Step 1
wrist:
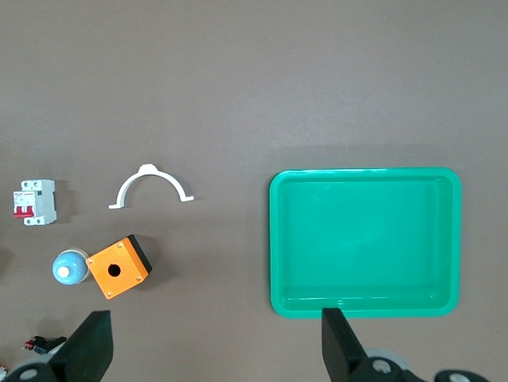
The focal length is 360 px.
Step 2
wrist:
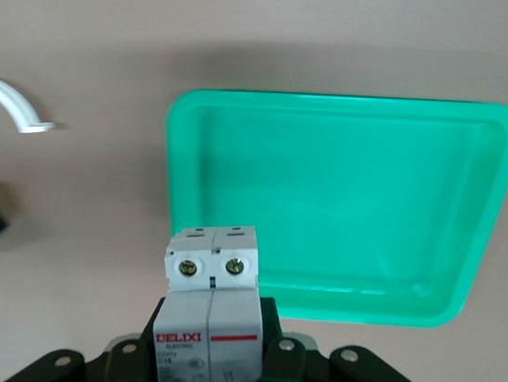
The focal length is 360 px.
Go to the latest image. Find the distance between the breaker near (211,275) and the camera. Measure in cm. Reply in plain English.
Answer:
It's roughly 14.1 centimeters from the lens.
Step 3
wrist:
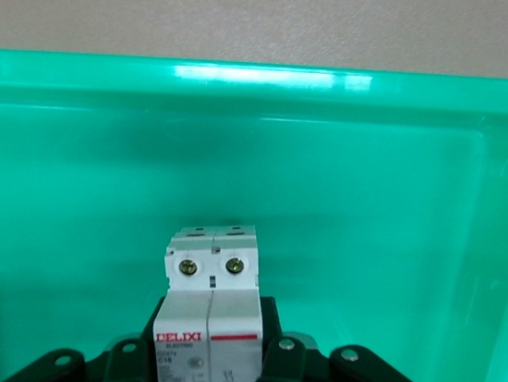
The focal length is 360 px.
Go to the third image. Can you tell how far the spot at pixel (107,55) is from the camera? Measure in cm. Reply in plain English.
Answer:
Approximately 14.1 centimeters.
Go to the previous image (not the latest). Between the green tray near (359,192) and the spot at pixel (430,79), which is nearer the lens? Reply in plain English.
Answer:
Pretty sure it's the spot at pixel (430,79).
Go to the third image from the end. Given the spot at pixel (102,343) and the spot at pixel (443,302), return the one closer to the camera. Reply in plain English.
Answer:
The spot at pixel (102,343) is closer to the camera.
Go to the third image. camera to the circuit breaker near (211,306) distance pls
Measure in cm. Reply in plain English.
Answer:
About 13.1 centimeters from the camera.
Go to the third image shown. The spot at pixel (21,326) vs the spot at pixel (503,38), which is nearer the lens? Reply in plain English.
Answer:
Pretty sure it's the spot at pixel (503,38).
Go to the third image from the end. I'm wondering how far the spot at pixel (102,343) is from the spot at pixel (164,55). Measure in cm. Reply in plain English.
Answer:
The distance is about 57.5 centimeters.
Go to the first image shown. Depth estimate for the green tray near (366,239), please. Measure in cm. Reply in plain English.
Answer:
It's 65.3 centimeters away.
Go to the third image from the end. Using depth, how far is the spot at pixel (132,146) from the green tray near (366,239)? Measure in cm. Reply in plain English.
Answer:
Around 45.3 centimeters, point to point.
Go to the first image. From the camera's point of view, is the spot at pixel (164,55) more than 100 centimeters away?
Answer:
No
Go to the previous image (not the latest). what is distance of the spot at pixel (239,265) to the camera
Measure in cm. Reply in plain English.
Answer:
Around 14.2 centimeters.
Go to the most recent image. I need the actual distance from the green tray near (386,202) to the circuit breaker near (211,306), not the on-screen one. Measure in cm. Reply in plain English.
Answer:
About 11.1 centimeters apart.
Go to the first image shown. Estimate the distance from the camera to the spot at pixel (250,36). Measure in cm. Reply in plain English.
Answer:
The camera is 61.9 centimeters from the spot at pixel (250,36).
